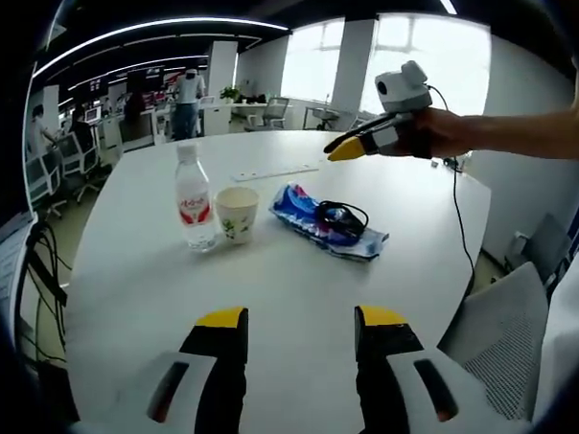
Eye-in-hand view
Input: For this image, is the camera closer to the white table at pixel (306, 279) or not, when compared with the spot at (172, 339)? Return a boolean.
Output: False
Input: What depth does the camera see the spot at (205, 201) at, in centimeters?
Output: I'd say 26.7 cm.
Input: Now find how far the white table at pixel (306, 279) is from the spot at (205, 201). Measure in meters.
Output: That's roughly 0.184 m.
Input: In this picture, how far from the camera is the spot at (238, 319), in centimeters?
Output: Its depth is about 8.8 cm.
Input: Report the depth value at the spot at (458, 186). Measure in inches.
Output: 33.8 in, roughly.
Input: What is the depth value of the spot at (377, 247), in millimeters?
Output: Roughly 332 mm from the viewpoint.
